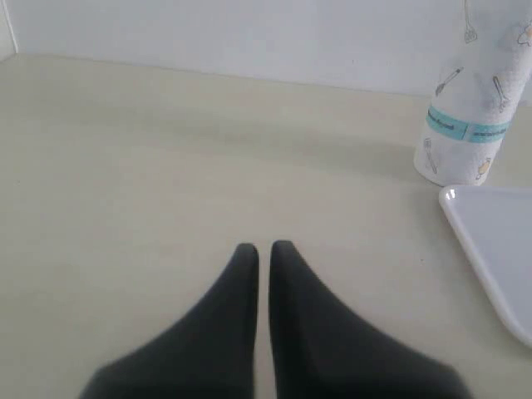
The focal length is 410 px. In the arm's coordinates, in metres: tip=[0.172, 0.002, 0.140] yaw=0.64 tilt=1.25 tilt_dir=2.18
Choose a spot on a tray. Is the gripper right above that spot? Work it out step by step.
Tray: at (498, 249)
Where the gripper would land: below the image
Offset right in the image ≈ 0.214 m
Offset up in the image ≈ 0.166 m
Image right, in the arm's axes = (cos(yaw), sin(yaw)) = (cos(0.64), sin(0.64)) = (0.802, 0.597)
Image up, in the arm's axes = (-sin(yaw), cos(yaw)) = (-0.597, 0.802)
Move = offset right · image right + offset up · image up = 0.214 · (0.802, 0.597) + 0.166 · (-0.597, 0.802) = (0.073, 0.261) m
Target = tip + move = (0.172, 0.002) + (0.073, 0.261) = (0.245, 0.263) m
Length of the move = √(0.073² + 0.261²) = 0.271 m
Lined up (within 0.02 m)? 0.271 ≥ 0.02, so no
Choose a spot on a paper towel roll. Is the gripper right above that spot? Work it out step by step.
Paper towel roll: at (475, 116)
Where the gripper would land: below the image
Offset right in the image ≈ 0.212 m
Offset up in the image ≈ 0.278 m
Image right, in the arm's axes = (cos(yaw), sin(yaw)) = (cos(0.64), sin(0.64)) = (0.802, 0.597)
Image up, in the arm's axes = (-sin(yaw), cos(yaw)) = (-0.597, 0.802)
Move = offset right · image right + offset up · image up = 0.212 · (0.802, 0.597) + 0.278 · (-0.597, 0.802) = (0.004, 0.350) m
Target = tip + move = (0.172, 0.002) + (0.004, 0.350) = (0.176, 0.352) m
Length of the move = √(0.004² + 0.350²) = 0.350 m
Lined up (within 0.02 m)? 0.350 ≥ 0.02, so no
